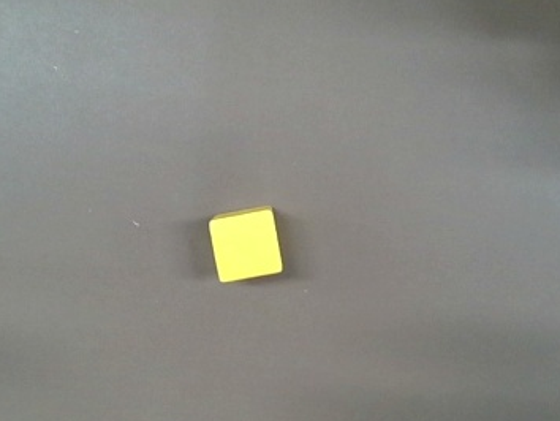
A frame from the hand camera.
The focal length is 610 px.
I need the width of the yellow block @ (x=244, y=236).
48 mm
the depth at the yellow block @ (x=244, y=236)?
469 mm
